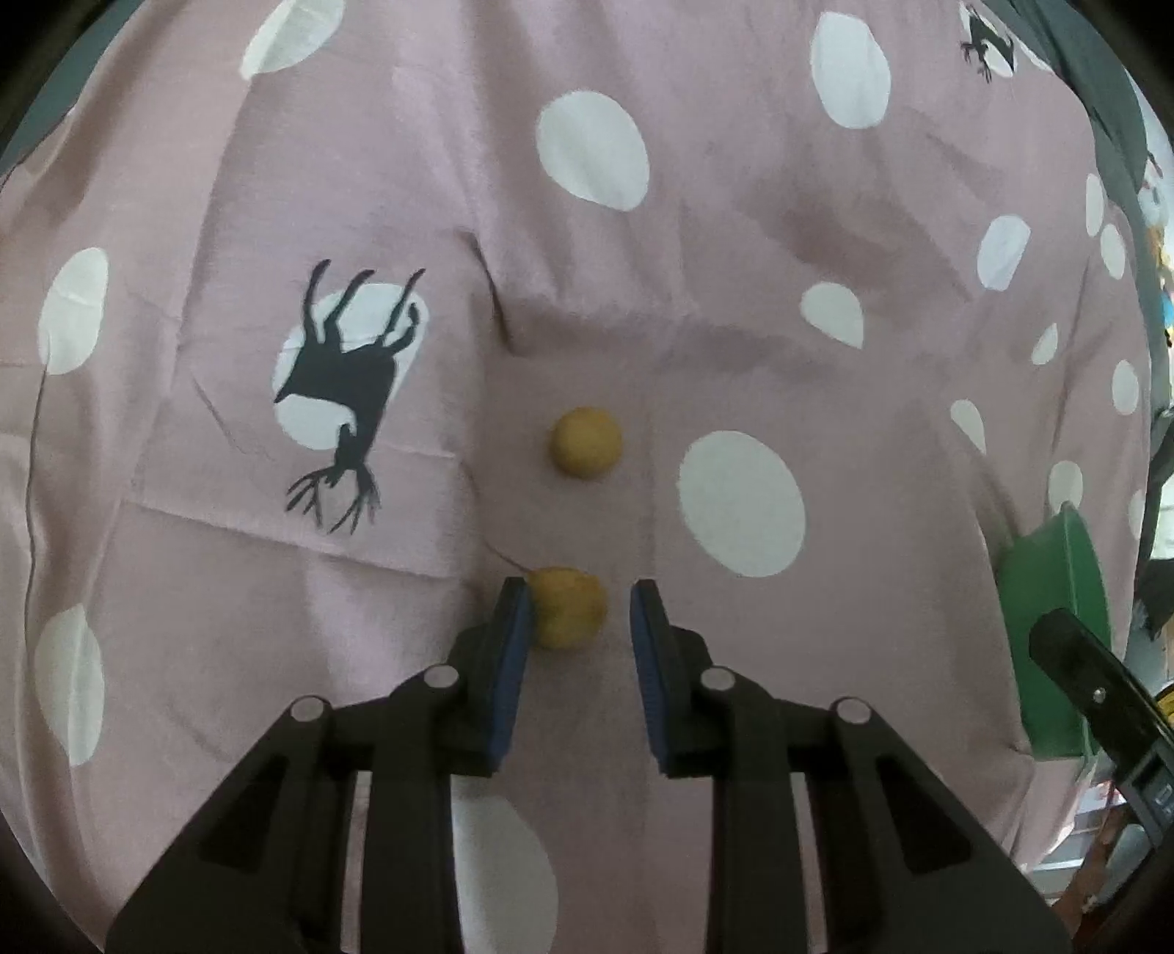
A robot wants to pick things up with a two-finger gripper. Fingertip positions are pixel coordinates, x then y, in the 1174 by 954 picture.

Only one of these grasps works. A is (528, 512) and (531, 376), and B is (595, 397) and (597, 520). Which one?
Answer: B

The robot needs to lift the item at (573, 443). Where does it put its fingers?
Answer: [[525, 420], [635, 481]]

